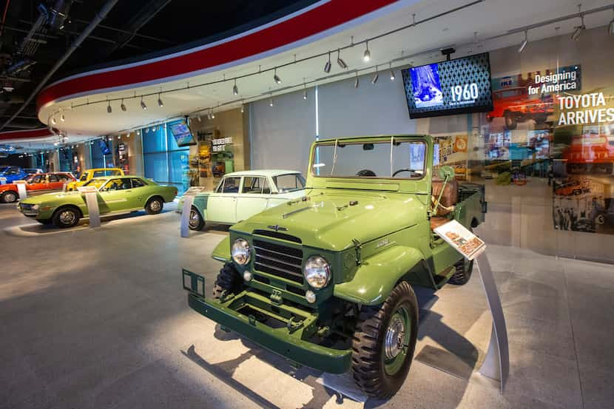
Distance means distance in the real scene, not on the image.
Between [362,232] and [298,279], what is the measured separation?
1.95ft

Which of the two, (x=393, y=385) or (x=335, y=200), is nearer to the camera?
(x=393, y=385)

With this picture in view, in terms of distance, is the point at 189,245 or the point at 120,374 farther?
the point at 189,245

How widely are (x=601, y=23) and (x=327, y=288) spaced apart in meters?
6.13

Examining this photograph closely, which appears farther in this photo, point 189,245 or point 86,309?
point 189,245

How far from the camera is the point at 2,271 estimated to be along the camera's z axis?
5.23 metres

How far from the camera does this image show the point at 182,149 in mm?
15266

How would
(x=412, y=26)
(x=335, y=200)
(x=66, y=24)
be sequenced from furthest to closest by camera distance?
(x=66, y=24) → (x=412, y=26) → (x=335, y=200)

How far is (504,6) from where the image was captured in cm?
448

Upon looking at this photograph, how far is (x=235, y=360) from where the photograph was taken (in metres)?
2.70

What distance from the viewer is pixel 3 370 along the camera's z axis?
2.64 metres

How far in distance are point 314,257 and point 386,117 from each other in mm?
6062

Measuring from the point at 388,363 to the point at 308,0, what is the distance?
5.52m

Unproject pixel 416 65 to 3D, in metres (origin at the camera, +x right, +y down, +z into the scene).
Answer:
(2.27, -2.89, 6.79)

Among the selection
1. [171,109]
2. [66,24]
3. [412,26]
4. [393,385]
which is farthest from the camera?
[171,109]

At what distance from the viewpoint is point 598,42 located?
510 cm

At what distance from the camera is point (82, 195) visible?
28.9 ft

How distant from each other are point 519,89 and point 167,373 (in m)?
6.71

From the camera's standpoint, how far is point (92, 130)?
56.0 feet

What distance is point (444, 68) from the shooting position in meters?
6.08

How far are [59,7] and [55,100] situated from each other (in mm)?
4652

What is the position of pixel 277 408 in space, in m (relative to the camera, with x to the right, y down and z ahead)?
(-0.20, 1.35, 2.16)

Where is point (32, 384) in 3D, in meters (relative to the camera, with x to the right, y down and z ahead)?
(-2.06, 1.35, 2.45)
